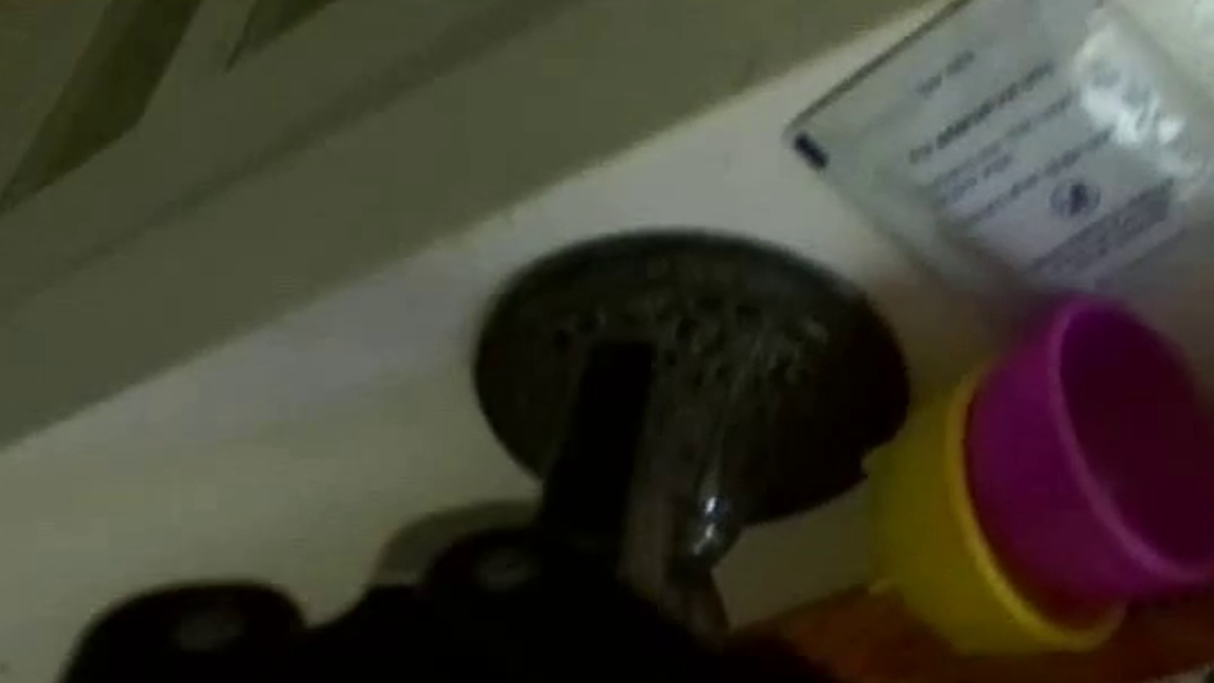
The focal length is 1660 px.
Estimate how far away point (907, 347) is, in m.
0.355
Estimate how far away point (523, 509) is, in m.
0.394
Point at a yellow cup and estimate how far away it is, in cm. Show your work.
Location: (941, 571)
Edges: (898, 435), (1029, 651)
Apparent size = √((1029 - 898)² + (651 - 435)²) = 253 px
Physical size ≈ 4.9 cm
Distance from the camera = focal length × physical size / apparent size = 1660 × 4.9 / 253 = 32.2 cm
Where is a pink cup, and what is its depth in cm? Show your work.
Location: (1102, 480)
Edges: (1050, 308), (1137, 598)
Apparent size = √((1137 - 1050)² + (598 - 308)²) = 303 px
Physical size ≈ 5.6 cm
Distance from the camera = focal length × physical size / apparent size = 1660 × 5.6 / 303 = 30.7 cm
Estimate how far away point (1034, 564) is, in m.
0.315
